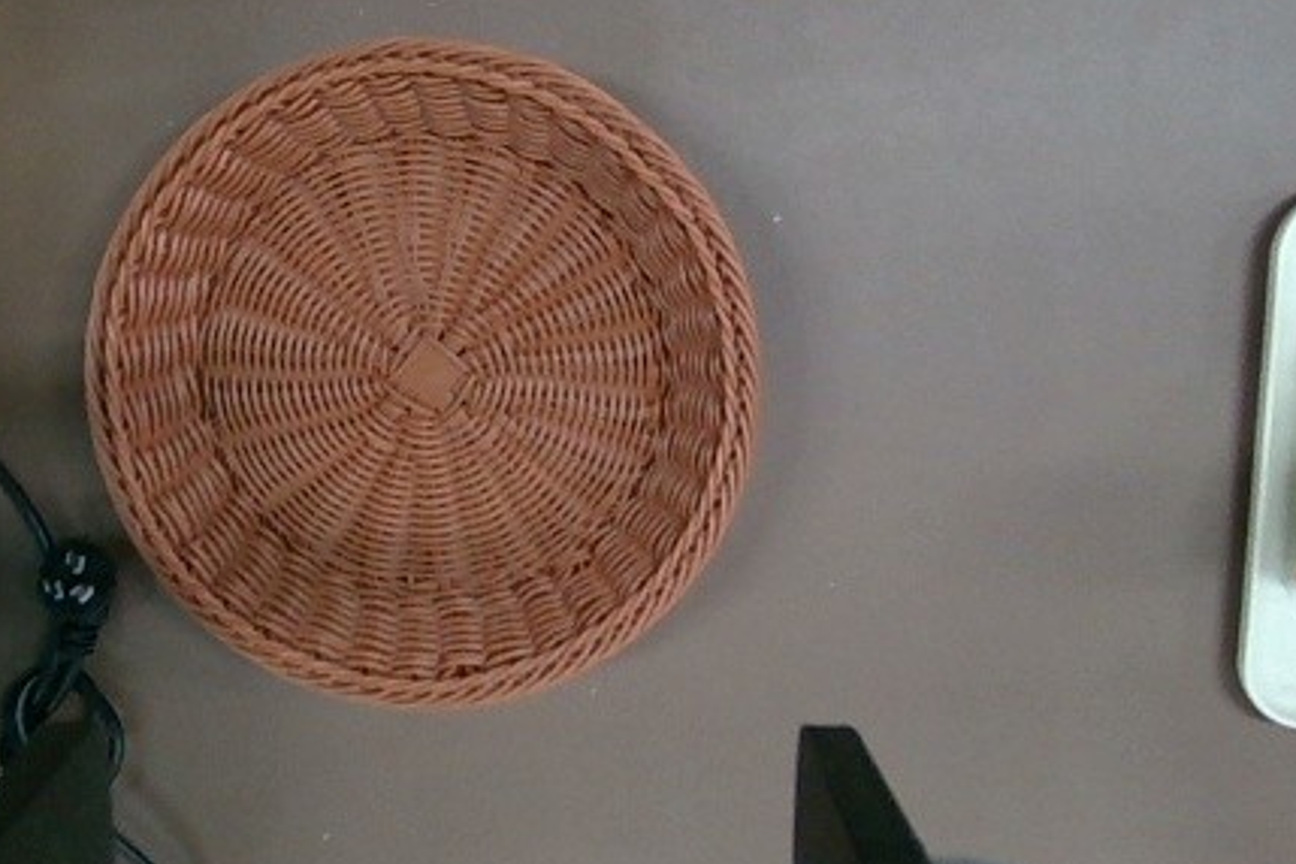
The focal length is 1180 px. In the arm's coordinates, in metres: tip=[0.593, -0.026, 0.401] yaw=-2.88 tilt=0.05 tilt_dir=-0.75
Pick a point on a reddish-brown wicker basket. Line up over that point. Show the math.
Reddish-brown wicker basket: at (424, 373)
Going straight down, the gripper lands at: (541, 382)
Gap right in the picture ≈ -0.054 m
Gap up in the picture ≈ 0.005 m
Picture right, in the arm's axes = (cos(yaw), sin(yaw)) = (cos(-2.88), sin(-2.88)) = (-0.966, -0.259)
Picture up, in the arm's axes = (-sin(yaw), cos(yaw)) = (0.259, -0.966)
Move = gap right · picture right + gap up · picture up = -0.054 · (-0.966, -0.259) + 0.005 · (0.259, -0.966) = (0.053, 0.009) m
Goal = tip + move = (0.593, -0.026) + (0.053, 0.009) = (0.646, -0.017) m
Length of the move = √(0.053² + 0.009²) = 0.054 m
Already lined up (within 0.02 m)? 0.054 ≥ 0.02, so no
